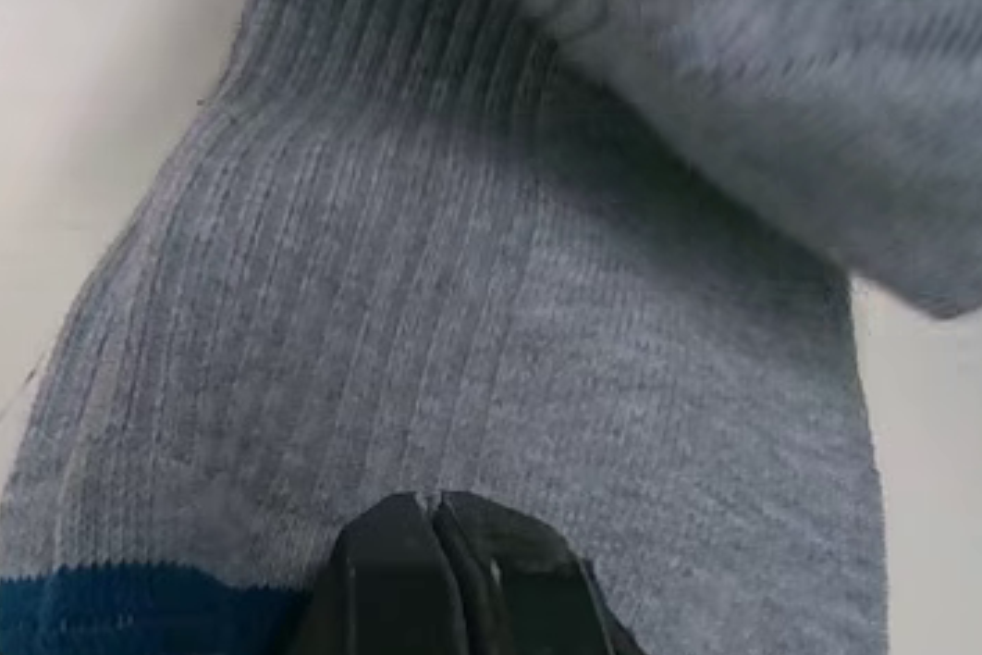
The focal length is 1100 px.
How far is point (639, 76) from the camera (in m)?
0.103
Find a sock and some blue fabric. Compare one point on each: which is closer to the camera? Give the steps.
Sock: pixel (425, 259), depth: about 10.8 cm
Blue fabric: pixel (87, 625), depth: about 8.3 cm
Depths: 8.3 < 10.8
Answer: blue fabric
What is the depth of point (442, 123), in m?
0.115
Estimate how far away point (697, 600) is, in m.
0.100
